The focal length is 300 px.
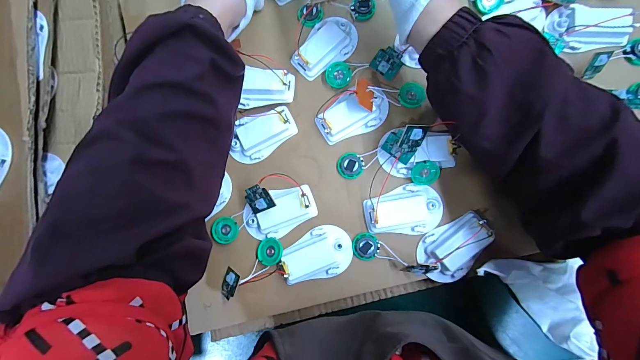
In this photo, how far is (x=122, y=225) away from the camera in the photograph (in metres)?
0.183

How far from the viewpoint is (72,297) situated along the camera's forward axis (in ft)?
0.545

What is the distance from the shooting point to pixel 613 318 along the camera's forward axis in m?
0.187

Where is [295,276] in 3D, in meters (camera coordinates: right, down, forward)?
(-0.025, 0.100, 0.308)

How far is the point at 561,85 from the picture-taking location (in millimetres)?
210

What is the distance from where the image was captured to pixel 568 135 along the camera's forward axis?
0.207 meters

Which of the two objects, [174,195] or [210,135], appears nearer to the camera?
[174,195]

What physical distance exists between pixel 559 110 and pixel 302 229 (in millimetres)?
245

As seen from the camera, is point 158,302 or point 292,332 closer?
point 158,302

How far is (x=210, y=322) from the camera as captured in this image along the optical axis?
320 millimetres

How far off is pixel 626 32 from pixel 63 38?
599mm

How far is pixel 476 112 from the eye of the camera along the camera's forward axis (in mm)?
234

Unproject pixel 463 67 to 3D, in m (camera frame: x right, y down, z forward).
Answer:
(0.109, -0.086, 0.224)

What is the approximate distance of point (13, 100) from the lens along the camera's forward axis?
258 mm

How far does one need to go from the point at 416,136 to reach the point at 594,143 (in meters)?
0.123

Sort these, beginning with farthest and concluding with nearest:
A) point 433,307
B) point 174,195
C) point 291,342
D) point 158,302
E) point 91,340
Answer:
point 433,307 → point 291,342 → point 174,195 → point 158,302 → point 91,340

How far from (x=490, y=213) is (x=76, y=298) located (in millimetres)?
346

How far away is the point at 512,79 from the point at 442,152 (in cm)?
9.9

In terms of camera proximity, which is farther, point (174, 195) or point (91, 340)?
point (174, 195)

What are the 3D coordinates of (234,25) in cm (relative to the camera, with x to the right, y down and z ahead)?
(-8.1, -14.7, 28.2)

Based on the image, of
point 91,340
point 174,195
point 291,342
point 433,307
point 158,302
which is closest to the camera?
point 91,340

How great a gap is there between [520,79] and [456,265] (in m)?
0.177

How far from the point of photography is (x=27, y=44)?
0.857ft
